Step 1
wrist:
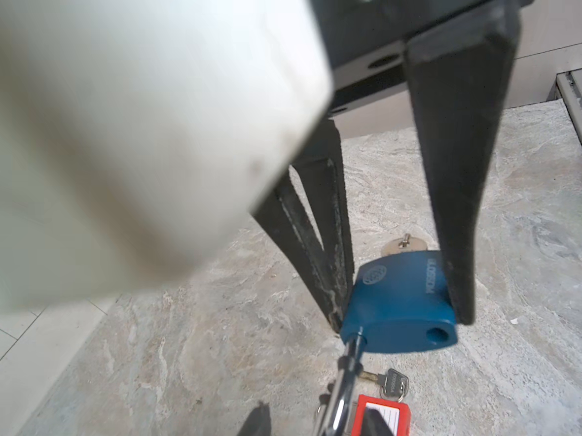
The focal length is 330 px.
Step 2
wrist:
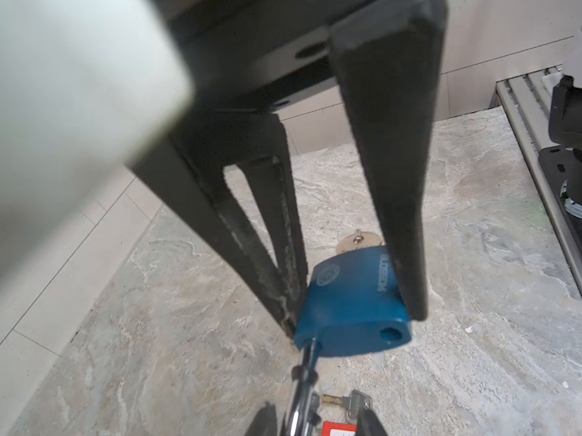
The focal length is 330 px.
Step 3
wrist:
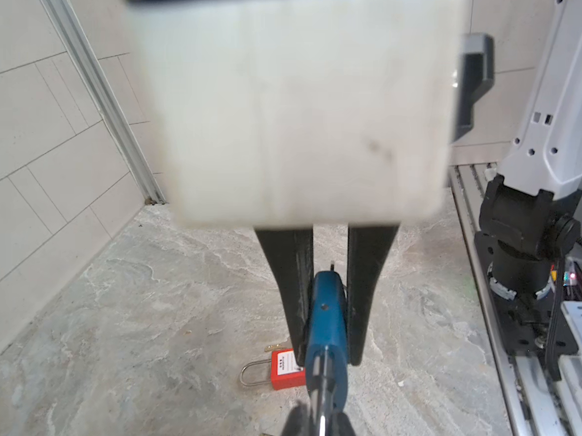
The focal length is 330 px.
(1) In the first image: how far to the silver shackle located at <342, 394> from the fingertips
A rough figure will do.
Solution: The gap is 14 mm.
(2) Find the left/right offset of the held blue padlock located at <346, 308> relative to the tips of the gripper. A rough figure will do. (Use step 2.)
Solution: Should be 12 mm to the right.
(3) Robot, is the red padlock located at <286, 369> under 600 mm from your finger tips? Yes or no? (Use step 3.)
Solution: Yes
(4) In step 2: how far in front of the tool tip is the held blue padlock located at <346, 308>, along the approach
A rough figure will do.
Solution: 23 mm.
